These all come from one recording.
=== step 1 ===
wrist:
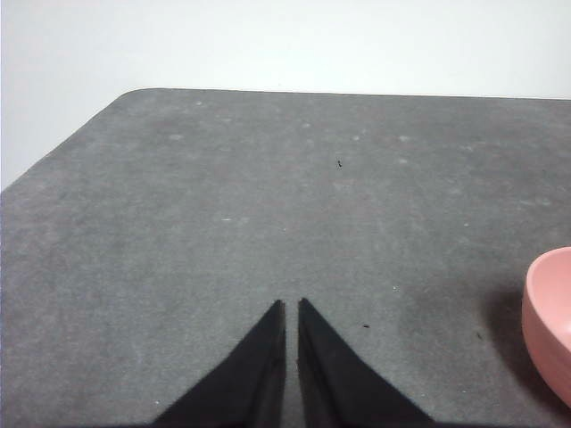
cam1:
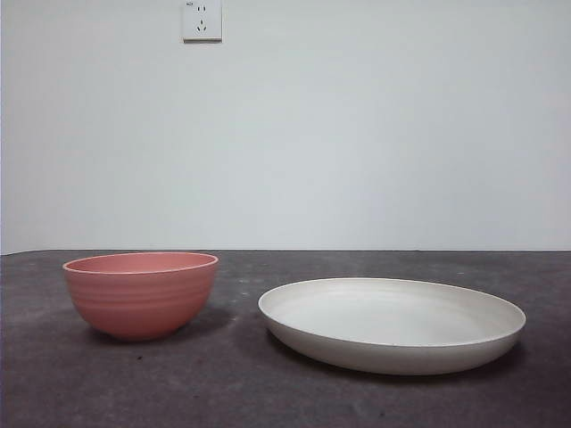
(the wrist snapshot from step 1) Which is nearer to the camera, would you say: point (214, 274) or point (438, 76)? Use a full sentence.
Checking point (214, 274) against point (438, 76), the one with less depth is point (214, 274).
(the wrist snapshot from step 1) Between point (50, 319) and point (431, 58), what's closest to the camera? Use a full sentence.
Measured from the camera, the closer of point (50, 319) and point (431, 58) is point (50, 319).
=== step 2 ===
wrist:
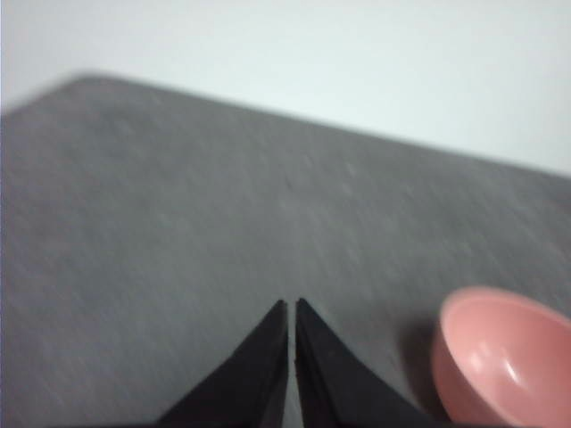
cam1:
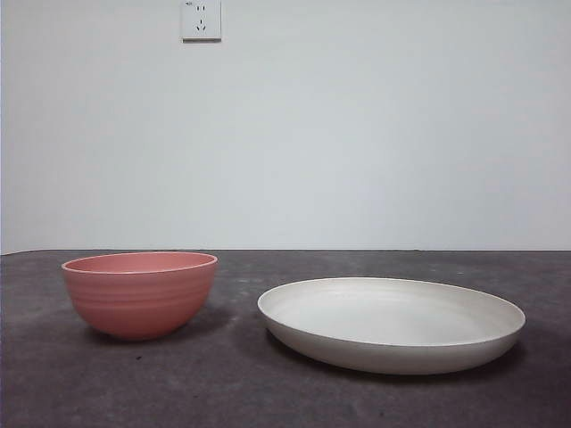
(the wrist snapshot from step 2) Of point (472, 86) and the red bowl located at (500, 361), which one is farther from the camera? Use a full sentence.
In terms of distance to the camera, between the red bowl located at (500, 361) and point (472, 86) the larger belongs to point (472, 86).
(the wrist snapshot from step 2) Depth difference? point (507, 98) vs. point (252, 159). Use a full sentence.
With point (252, 159) set to zero depth, point (507, 98) sits at 0.188 meters.
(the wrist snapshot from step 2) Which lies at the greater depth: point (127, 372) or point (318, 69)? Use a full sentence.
Of point (127, 372) and point (318, 69), the more distant from the viewpoint is point (318, 69).
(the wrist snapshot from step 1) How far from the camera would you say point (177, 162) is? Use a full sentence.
Point (177, 162) has a depth from the camera of 0.475 meters.
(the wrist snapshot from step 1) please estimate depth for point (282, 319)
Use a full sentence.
Seen from the camera, point (282, 319) lies at a depth of 0.111 meters.
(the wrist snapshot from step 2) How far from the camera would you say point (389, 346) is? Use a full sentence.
The depth at point (389, 346) is 0.301 meters.
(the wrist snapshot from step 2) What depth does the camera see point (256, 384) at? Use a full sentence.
The distance between the camera and point (256, 384) comes out to 0.078 meters.
